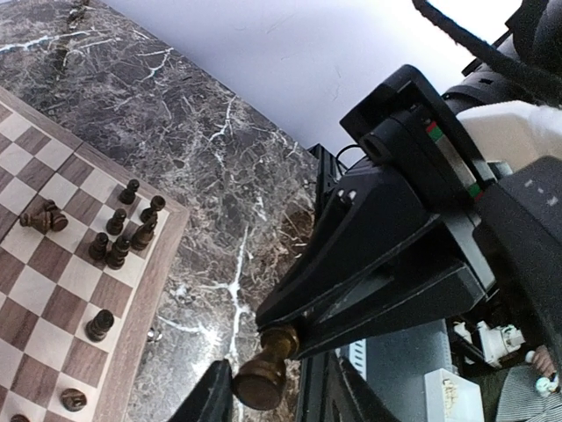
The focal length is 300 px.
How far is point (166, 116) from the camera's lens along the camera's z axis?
0.419m

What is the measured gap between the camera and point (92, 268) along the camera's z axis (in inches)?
8.52

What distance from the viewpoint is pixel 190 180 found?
0.385 metres

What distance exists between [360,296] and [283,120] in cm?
65.3

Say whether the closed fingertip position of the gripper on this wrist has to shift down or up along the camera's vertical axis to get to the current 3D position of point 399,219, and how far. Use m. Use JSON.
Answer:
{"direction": "up", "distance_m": 0.052}

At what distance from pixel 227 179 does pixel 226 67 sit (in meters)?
0.340

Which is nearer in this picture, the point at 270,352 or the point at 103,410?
the point at 270,352

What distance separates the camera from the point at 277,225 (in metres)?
0.449

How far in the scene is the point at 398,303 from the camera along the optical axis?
0.310 ft

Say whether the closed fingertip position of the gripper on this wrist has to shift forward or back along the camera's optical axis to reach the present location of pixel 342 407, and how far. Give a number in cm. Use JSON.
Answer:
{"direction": "back", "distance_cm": 2.8}

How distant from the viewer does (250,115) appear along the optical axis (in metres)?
0.588

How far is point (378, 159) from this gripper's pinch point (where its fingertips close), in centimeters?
7.8

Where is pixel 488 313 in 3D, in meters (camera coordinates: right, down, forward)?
(0.729, 0.342, 0.802)

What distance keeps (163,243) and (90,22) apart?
0.470 metres

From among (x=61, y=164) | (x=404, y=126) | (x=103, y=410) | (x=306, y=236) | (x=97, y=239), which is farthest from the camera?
(x=306, y=236)

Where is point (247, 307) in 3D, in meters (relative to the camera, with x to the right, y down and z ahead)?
(-0.030, 0.108, 0.332)

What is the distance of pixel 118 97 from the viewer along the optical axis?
0.371 m

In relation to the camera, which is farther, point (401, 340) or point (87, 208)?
point (401, 340)

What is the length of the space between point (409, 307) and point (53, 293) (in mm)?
235

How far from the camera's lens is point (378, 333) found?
0.102 m

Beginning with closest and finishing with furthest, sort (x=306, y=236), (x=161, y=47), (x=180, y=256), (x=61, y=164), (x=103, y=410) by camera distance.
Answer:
(x=103, y=410)
(x=61, y=164)
(x=180, y=256)
(x=306, y=236)
(x=161, y=47)

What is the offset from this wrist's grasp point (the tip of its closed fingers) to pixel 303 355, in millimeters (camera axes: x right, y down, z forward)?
(10, 5, 22)

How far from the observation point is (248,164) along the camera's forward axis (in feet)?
1.606

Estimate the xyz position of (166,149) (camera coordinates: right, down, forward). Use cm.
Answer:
(-14.4, -8.4, 38.3)

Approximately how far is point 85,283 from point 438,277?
23.9 cm

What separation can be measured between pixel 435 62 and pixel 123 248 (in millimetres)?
711

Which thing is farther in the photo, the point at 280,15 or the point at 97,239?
the point at 280,15
